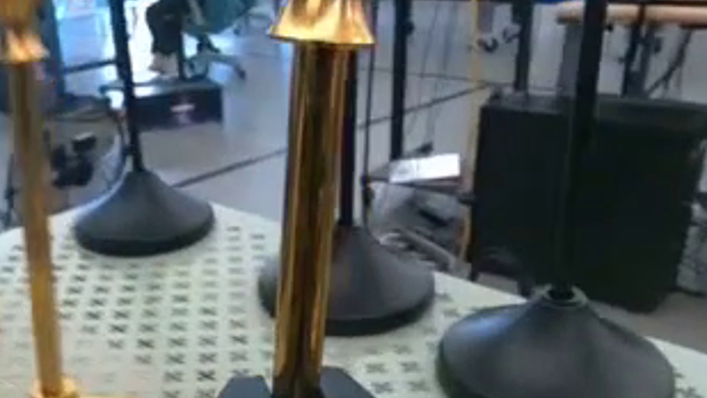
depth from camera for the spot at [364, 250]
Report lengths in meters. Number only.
0.29
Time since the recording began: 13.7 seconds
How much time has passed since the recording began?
13.7 seconds
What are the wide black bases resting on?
They are resting on a pale surface with a pattern of small dark marks.
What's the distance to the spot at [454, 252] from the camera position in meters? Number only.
2.62
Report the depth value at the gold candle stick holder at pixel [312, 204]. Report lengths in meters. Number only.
0.09
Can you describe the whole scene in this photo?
Shiny gold stands and black stands with wide, rounded bases are on a pale surface covered in a pattern of small dark marks. Behind them is a cluttered room with a grey floor, a large dark boxy object on the right, and other equipment and furniture.
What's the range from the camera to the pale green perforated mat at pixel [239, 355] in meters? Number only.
0.25
